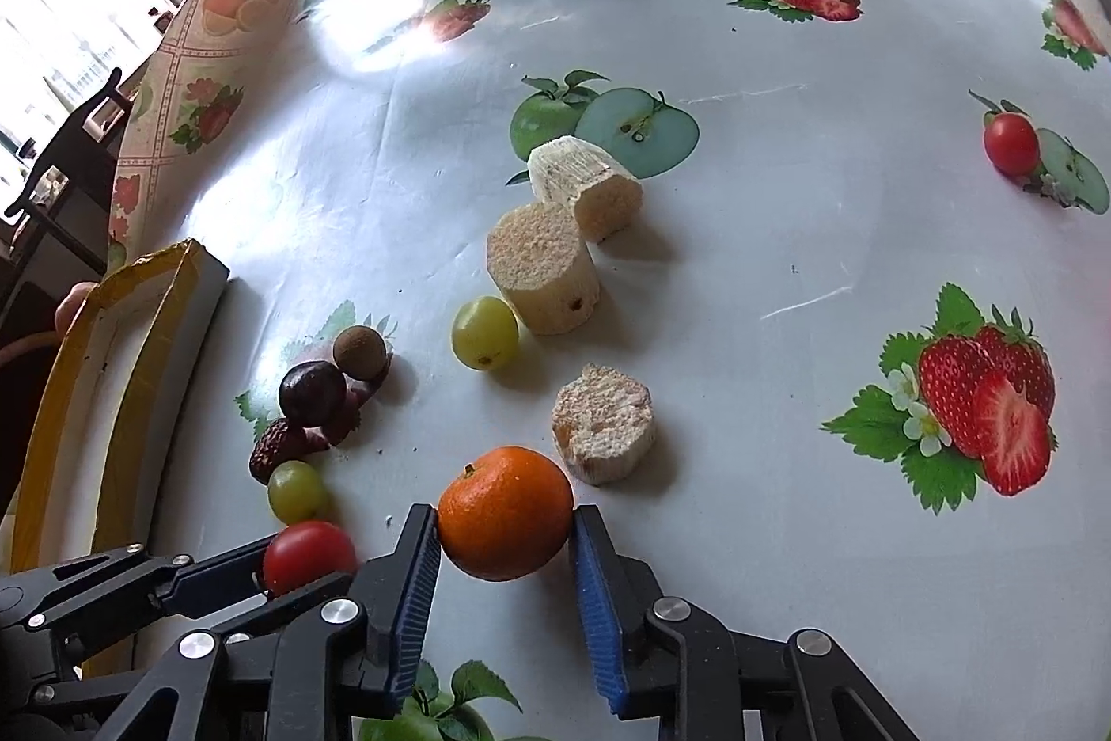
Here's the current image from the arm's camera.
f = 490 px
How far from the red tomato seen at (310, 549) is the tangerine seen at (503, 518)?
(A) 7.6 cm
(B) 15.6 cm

A

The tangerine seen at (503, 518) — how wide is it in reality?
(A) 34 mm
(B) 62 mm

A

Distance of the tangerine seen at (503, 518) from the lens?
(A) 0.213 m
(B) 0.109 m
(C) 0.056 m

B

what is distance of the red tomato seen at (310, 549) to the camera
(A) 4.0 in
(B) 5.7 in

B

